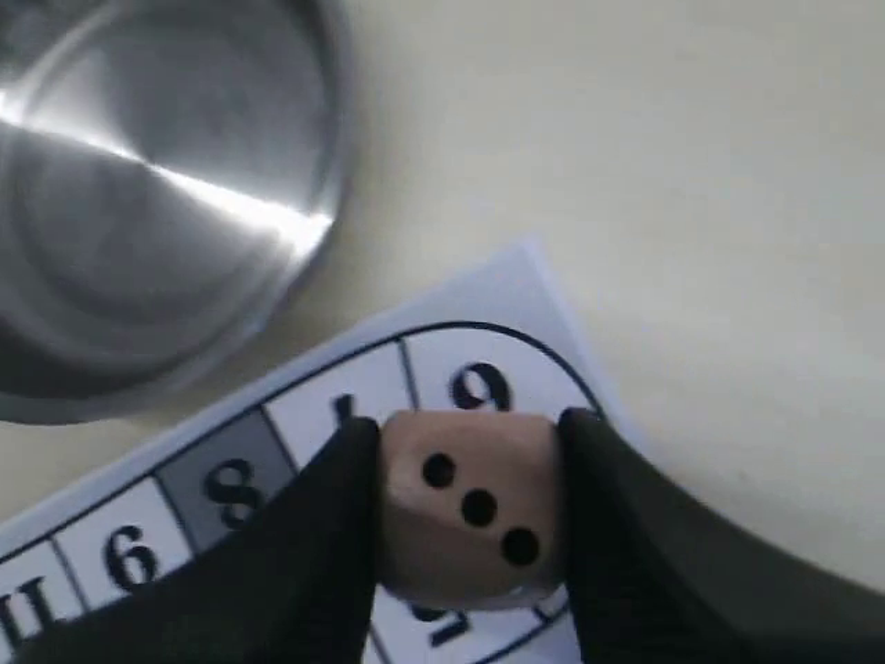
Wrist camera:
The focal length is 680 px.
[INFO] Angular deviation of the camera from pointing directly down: 8°
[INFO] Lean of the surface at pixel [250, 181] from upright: 88°
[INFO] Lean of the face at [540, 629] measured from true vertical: 90°
